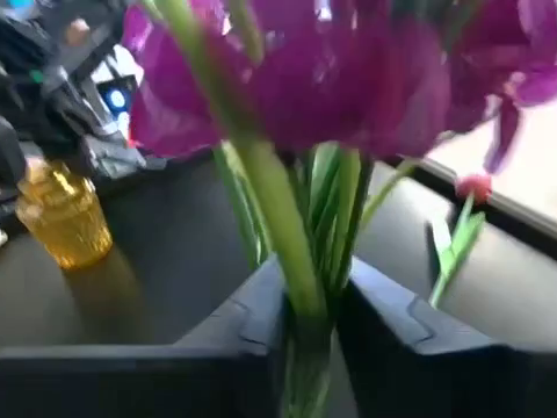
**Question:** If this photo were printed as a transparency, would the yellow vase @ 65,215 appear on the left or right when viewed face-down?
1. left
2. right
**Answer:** 2

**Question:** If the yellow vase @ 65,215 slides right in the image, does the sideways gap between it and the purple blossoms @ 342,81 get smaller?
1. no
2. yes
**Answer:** 2

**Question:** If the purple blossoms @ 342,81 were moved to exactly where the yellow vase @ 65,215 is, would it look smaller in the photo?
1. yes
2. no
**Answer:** 1

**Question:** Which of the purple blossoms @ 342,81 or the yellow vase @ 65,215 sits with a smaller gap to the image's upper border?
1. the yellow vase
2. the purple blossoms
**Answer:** 2

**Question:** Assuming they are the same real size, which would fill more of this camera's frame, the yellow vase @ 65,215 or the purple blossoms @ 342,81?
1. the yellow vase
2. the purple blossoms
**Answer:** 2

